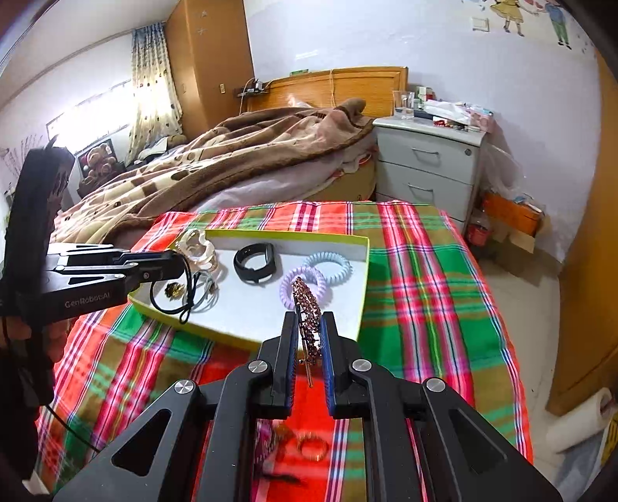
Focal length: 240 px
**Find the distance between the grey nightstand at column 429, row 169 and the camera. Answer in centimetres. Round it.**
Approximately 74 cm.

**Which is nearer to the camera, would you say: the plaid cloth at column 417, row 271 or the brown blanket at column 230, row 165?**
The plaid cloth.

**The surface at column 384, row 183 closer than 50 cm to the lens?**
No.

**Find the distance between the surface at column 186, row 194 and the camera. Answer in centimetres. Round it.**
Approximately 58 cm.

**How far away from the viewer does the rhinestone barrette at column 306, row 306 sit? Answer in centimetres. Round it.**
Approximately 13 cm.

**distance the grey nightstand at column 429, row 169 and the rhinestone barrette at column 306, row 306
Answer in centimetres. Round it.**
Approximately 81 cm.

